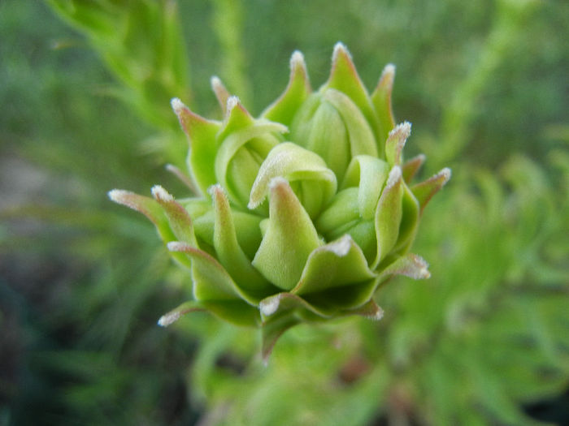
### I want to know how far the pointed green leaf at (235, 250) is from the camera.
approx. 0.061 meters

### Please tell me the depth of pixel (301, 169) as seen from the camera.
approx. 0.060 meters

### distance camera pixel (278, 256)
approx. 0.059 meters

